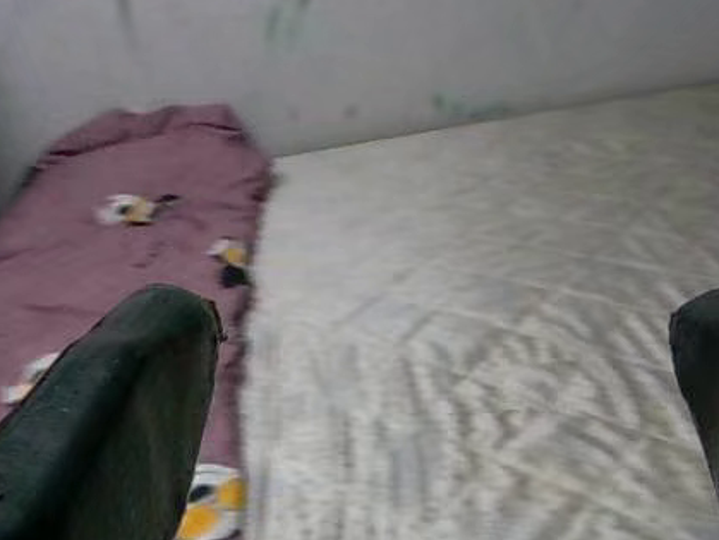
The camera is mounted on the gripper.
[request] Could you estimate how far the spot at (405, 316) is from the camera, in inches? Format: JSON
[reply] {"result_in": 33.8}
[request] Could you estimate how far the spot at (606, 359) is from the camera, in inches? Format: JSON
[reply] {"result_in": 28.2}
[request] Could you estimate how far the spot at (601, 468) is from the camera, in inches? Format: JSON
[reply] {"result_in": 23.1}
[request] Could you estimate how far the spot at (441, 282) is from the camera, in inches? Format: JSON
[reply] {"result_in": 36.2}
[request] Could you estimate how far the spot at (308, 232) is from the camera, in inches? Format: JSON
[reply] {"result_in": 44.8}
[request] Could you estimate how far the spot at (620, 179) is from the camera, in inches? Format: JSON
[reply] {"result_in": 44.0}
